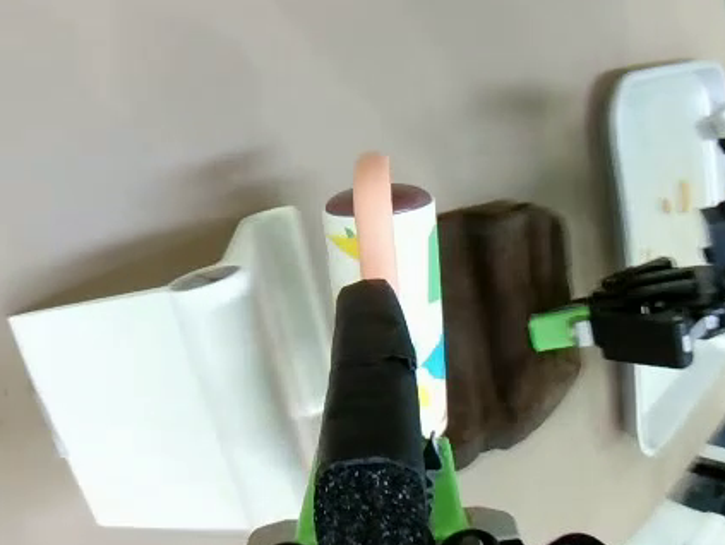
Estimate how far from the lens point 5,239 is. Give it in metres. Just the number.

0.217

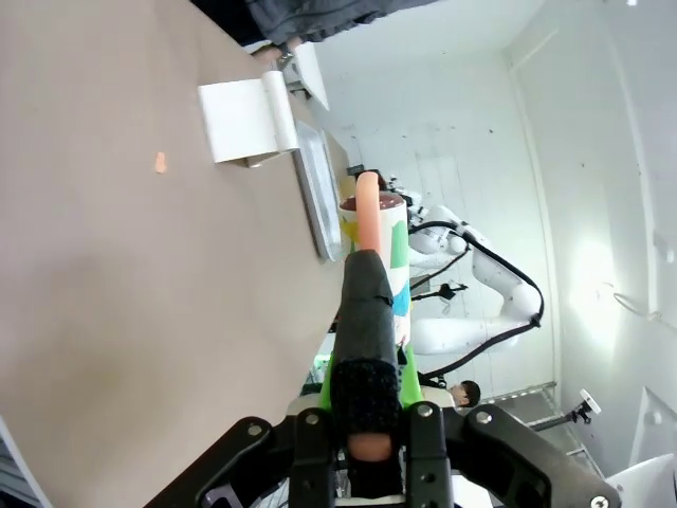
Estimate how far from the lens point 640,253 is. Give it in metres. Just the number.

2.061

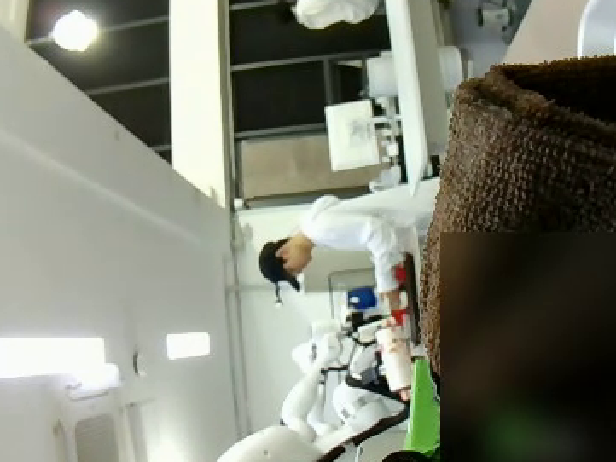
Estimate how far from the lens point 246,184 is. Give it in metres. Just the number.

6.064

